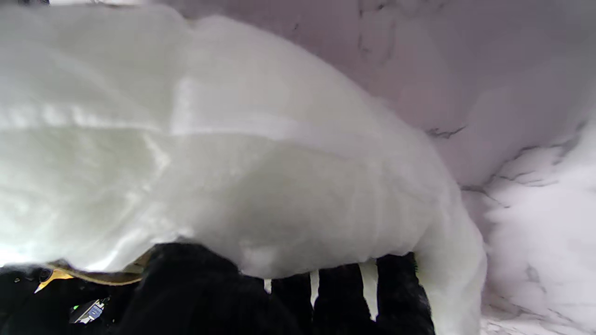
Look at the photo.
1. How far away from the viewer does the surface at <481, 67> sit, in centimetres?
Maybe 9.7 centimetres.
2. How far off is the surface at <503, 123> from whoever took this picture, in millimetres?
Roughly 106 millimetres from the viewpoint.
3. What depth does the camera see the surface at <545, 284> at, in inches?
Close to 5.8 inches.
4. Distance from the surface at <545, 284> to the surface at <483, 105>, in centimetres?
Close to 12.4 centimetres.
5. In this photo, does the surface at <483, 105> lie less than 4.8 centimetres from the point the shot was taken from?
no
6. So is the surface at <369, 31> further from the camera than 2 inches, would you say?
yes
